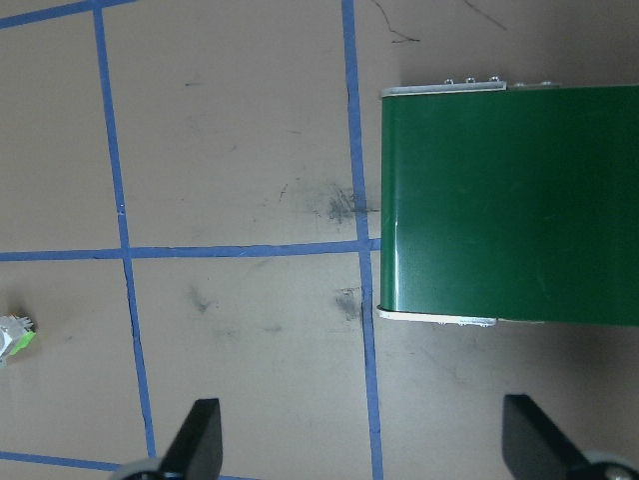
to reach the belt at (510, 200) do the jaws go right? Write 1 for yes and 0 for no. 1
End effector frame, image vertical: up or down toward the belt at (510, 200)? Up.
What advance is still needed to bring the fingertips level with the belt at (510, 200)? About 5.9in.
